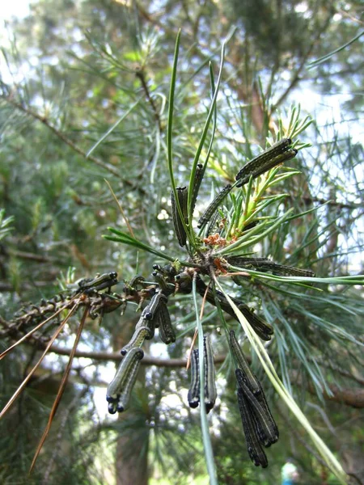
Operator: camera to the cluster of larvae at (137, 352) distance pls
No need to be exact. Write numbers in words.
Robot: One hundred forty-three millimetres.
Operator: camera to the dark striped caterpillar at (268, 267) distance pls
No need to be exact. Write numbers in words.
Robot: One hundred seventy millimetres.
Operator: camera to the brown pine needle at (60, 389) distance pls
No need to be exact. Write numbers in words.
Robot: One hundred seventy-six millimetres.
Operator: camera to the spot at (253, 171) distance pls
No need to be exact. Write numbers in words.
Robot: One hundred sixty-seven millimetres.
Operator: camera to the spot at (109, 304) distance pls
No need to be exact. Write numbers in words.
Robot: One hundred eighty-one millimetres.
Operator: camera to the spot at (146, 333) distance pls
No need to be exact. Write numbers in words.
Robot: One hundred fifty-two millimetres.
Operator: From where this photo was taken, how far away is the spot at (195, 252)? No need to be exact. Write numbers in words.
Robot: One hundred seventy-three millimetres.
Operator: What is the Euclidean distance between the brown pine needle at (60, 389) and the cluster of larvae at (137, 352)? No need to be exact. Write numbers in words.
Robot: Forty-eight millimetres.
